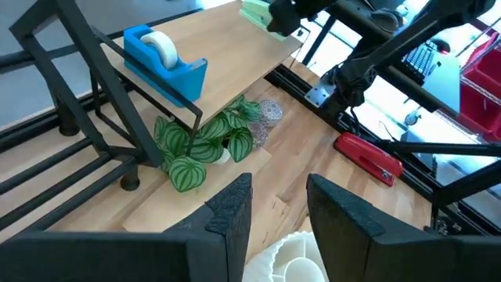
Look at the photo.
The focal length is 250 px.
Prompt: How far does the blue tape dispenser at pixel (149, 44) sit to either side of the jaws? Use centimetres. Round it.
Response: Something like 14 centimetres left.

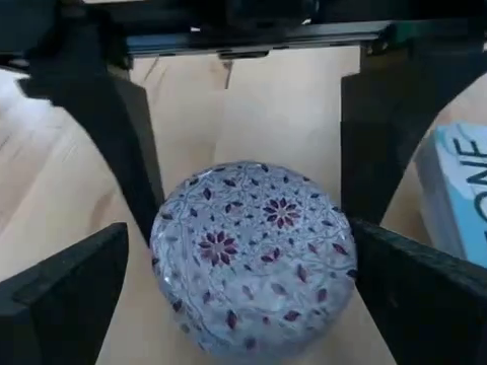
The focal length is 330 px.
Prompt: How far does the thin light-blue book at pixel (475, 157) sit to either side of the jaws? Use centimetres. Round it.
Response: Something like 9 centimetres right.

